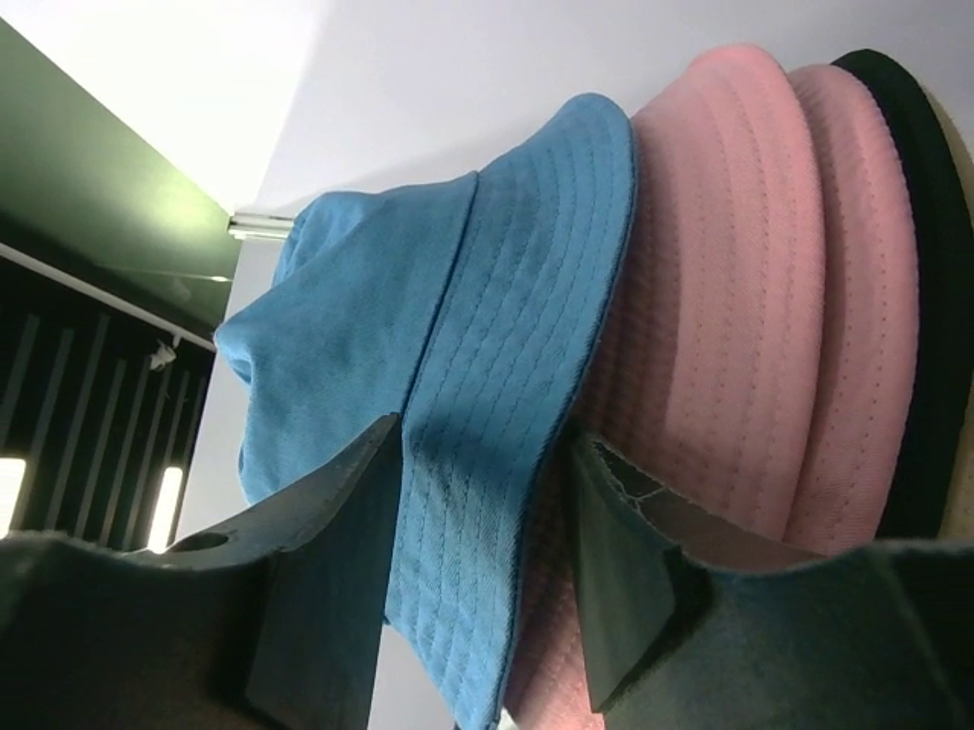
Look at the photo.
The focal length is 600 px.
To reach the blue hat near (445, 304), the pink hat near (868, 364) would have to move horizontally in the image, toward the left.
In image coordinates, the gripper lies on the following side of the brim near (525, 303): left.
